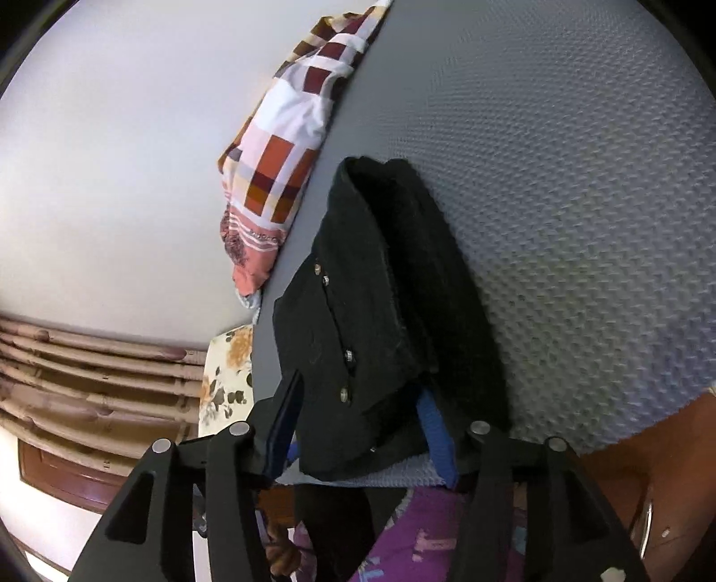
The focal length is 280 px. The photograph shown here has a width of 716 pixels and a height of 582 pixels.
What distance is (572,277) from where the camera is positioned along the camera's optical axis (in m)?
0.091

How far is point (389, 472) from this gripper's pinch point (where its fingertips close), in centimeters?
8.7

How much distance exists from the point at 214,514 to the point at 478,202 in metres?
0.180

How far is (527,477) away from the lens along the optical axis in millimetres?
60

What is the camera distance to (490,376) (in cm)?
11.5

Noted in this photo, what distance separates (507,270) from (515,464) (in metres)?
0.094

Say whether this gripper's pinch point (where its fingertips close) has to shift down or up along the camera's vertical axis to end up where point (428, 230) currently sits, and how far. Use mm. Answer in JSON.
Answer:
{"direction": "up", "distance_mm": 76}

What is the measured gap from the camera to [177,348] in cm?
106.1

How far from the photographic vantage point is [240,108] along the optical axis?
0.453m

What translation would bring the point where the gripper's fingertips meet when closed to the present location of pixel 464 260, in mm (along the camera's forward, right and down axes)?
(19, 60, -60)

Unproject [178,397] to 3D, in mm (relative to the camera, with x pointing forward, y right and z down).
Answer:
(974, -807, 434)

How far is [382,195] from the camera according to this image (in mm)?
163

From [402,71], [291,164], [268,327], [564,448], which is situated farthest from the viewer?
[268,327]

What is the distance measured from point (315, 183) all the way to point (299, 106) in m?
0.150

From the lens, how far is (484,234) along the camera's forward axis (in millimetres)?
138

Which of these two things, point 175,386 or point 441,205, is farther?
point 175,386

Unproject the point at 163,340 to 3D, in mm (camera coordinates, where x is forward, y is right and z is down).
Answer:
(983, -868, 177)

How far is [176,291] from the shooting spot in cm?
81.5

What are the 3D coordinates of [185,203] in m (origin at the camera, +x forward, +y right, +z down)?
(0.594, -0.467, -0.261)

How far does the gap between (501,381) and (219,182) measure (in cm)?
71.9

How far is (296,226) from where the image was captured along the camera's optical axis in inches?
20.18

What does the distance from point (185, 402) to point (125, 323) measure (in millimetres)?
438

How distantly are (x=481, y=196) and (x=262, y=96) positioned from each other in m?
0.557

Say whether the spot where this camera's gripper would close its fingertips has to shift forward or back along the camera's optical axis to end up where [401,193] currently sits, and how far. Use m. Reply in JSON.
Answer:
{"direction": "forward", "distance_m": 0.029}

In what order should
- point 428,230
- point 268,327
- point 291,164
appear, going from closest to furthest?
point 428,230 < point 291,164 < point 268,327

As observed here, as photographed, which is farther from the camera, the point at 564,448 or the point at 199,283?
the point at 199,283

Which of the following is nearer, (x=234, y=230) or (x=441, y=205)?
(x=441, y=205)
